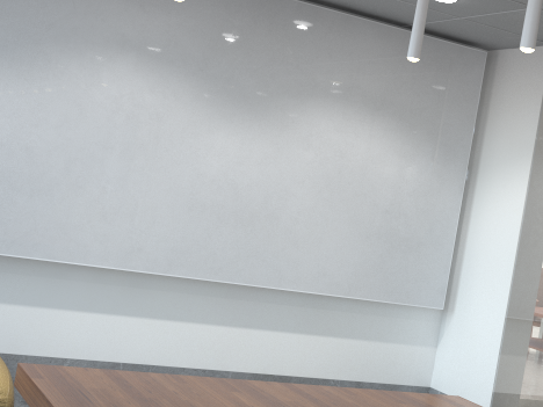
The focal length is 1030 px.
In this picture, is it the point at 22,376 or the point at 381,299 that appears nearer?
the point at 22,376

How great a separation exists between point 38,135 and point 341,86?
103 inches

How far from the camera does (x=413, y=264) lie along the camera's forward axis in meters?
9.42

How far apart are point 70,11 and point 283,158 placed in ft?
6.98

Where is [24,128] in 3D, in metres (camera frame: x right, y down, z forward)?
(-1.85, -0.57, 7.96)

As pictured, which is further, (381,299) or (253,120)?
(381,299)

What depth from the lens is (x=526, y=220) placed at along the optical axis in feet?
29.0

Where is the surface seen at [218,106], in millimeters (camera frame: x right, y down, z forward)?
(-432, -806, 8553)

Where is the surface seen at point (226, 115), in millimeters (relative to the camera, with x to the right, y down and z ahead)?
(-366, -733, 8586)

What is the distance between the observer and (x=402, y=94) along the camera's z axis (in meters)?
9.23

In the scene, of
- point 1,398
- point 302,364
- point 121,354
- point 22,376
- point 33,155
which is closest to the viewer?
point 1,398

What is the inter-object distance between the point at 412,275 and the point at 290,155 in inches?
65.5

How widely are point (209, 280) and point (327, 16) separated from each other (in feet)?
8.12

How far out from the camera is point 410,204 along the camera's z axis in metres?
9.35

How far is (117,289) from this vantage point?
8.56m

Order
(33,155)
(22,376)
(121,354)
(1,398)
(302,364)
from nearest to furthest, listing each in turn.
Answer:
(1,398) → (22,376) → (33,155) → (121,354) → (302,364)

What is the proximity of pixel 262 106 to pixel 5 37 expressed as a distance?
213 cm

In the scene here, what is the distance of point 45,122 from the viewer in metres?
8.02

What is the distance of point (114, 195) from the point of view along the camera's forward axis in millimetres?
8275

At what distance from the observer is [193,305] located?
8.83 meters

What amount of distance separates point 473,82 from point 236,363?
3.38m

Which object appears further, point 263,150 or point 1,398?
point 263,150

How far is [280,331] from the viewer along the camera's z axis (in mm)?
9172
